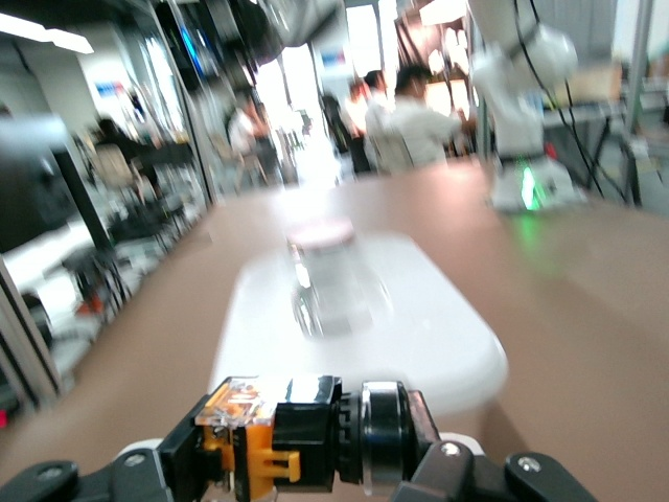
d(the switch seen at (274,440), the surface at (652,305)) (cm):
67
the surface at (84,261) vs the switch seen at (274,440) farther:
surface at (84,261)
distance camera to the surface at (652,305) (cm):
58
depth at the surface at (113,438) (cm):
50
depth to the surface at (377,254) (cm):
51
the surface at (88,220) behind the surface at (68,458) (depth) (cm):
70
